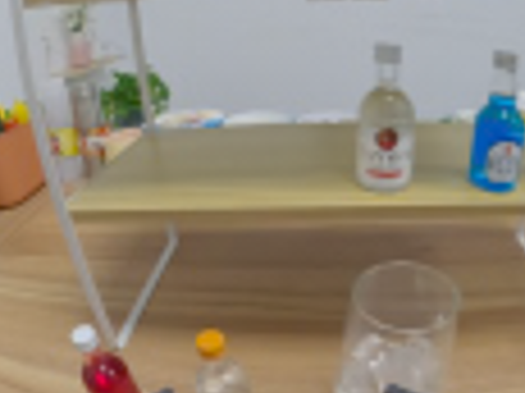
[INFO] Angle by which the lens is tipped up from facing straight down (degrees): 64
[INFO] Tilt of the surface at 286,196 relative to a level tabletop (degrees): 0
